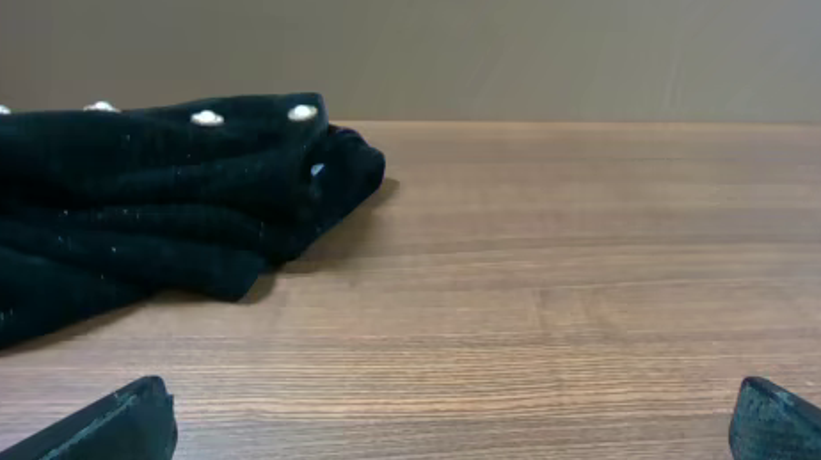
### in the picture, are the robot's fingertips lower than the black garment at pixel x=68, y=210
Yes.

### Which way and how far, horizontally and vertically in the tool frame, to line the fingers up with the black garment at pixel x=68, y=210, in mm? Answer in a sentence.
To line the gripper up with the black garment at pixel x=68, y=210 in its own frame, it should move 233 mm left and 82 mm down.

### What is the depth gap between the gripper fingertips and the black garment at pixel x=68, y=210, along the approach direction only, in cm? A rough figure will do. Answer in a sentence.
In the gripper's forward direction, the gap from the tips to the black garment at pixel x=68, y=210 measures 23 cm.

